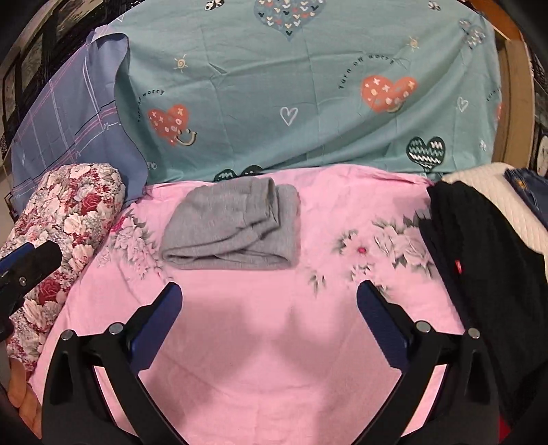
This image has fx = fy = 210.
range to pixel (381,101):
0.393 metres
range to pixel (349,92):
0.412 metres
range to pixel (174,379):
0.204 metres
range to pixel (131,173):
0.546 metres
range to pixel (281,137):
0.506 metres
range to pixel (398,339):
0.062 metres
